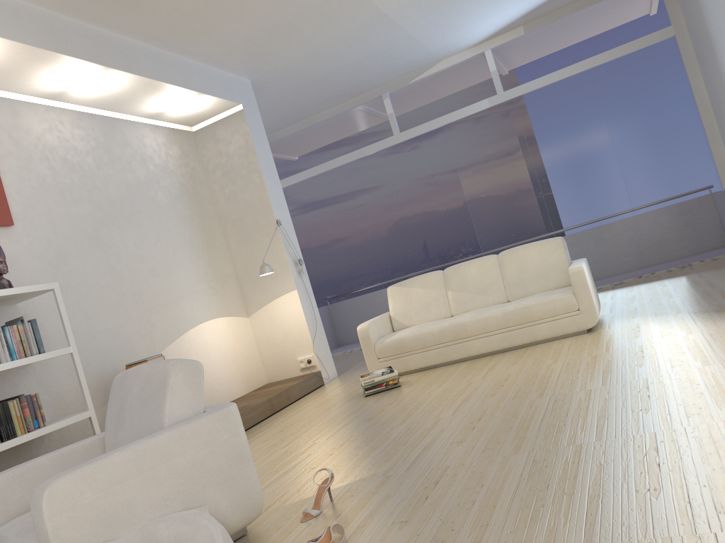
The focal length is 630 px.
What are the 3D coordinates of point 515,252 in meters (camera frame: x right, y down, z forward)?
(1.48, -0.18, 6.06)

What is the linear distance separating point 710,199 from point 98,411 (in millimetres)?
7098

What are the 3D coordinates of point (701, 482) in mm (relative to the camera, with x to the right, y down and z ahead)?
(1088, 679, 2016)

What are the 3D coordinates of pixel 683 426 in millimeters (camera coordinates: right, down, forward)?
(1297, 628, 2537)

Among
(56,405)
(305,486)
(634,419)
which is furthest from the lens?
(56,405)

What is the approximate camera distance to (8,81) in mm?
4894

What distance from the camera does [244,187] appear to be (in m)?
7.03

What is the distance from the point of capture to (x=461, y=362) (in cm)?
569

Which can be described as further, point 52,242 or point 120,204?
point 120,204

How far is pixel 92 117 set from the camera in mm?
5834

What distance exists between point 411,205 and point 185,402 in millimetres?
11854

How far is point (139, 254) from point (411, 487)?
13.2ft

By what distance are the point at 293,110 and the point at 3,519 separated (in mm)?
7029

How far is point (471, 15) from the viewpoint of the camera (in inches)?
288

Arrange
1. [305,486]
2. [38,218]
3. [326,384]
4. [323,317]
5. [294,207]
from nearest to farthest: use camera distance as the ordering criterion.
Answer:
[305,486] → [38,218] → [326,384] → [323,317] → [294,207]

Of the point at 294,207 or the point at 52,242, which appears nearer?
the point at 52,242

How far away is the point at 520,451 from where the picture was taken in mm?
2822

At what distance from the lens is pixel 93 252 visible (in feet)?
17.7

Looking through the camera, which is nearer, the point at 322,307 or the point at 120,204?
the point at 120,204

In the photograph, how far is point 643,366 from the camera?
366cm

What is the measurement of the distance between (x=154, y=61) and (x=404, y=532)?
16.1 feet

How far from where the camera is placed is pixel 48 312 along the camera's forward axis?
4.83 metres

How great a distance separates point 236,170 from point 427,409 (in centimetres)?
399
